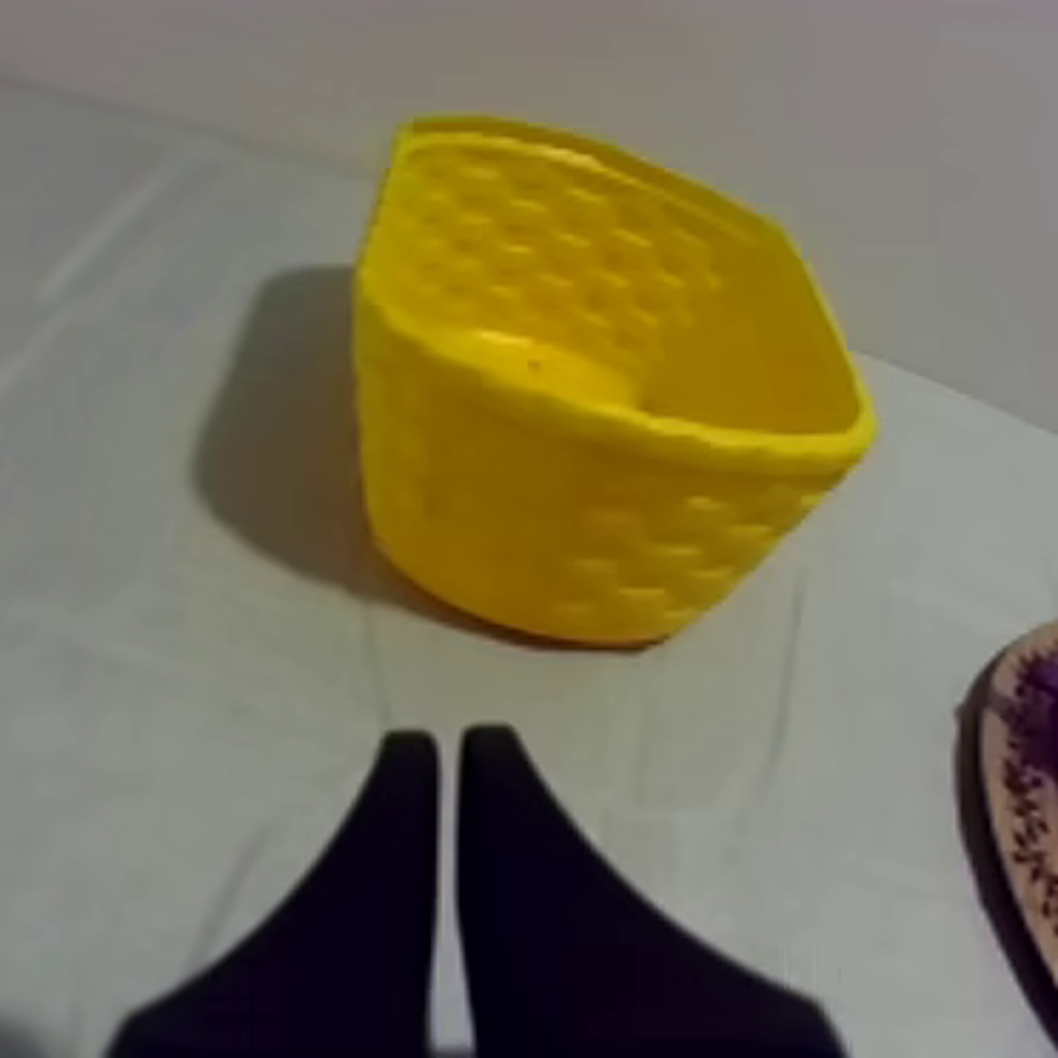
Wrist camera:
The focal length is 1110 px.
Can the hand, opened 0.1 m, get around the basket @ 631,340?
=> No.
